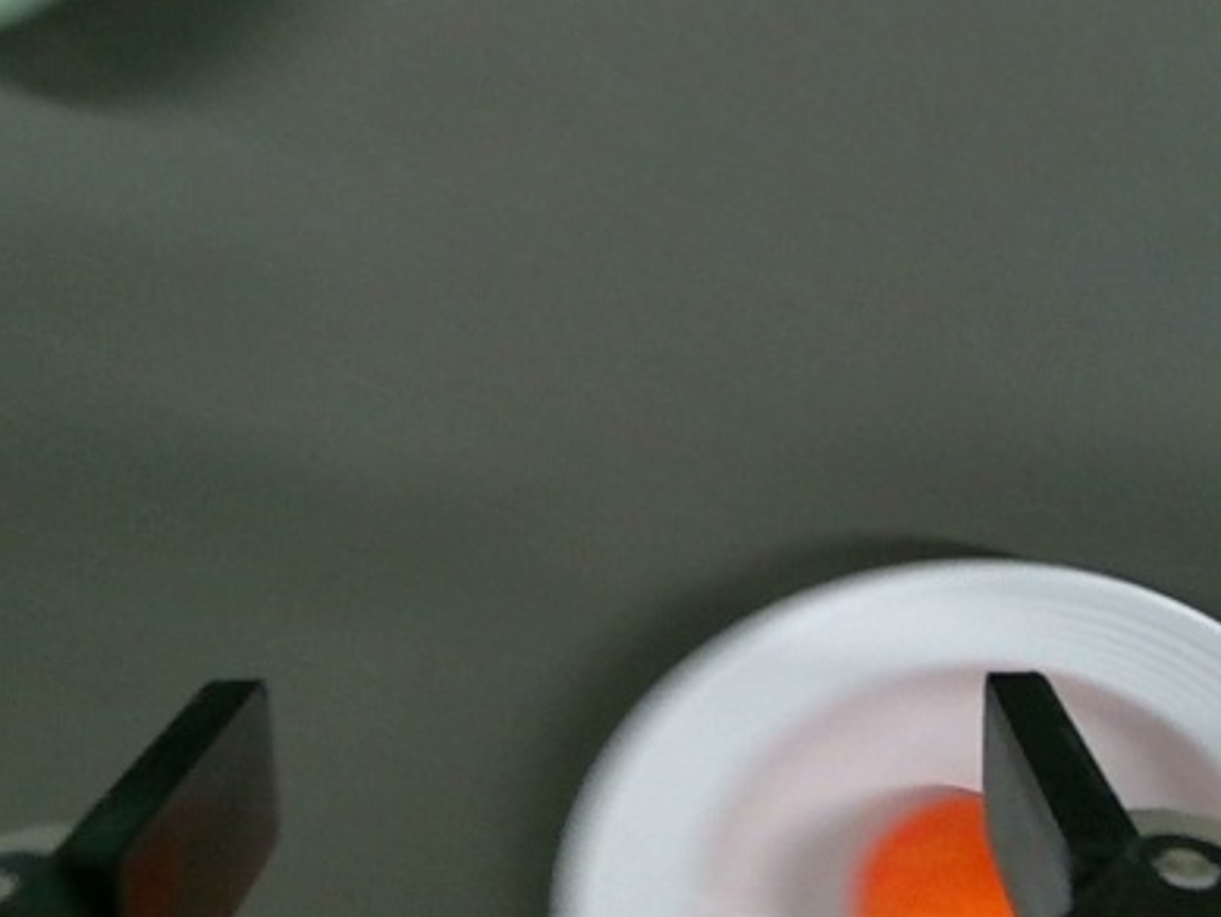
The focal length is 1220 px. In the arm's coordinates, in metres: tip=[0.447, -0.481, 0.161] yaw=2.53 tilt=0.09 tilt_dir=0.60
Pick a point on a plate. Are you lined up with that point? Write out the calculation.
Plate: at (732, 808)
Where the gripper would land: (691, 412)
Gap right in the picture ≈ 0.010 m
Gap up in the picture ≈ -0.112 m
Picture right, in the arm's axes = (cos(yaw), sin(yaw)) = (cos(2.53), sin(2.53)) = (-0.819, 0.574)
Picture up, in the arm's axes = (-sin(yaw), cos(yaw)) = (-0.574, -0.819)
Move = gap right * picture right + gap up * picture up = 0.010 * (-0.819, 0.574) + (-0.112) * (-0.574, -0.819) = (0.056, 0.097) m
New position = tip + move = (0.447, -0.481) + (0.056, 0.097) = (0.503, -0.384) m
Length of the move = sqrt(0.056^2 + 0.097^2) = 0.112 m
Lined up (within 0.02 m)? 0.112 >= 0.02, so no
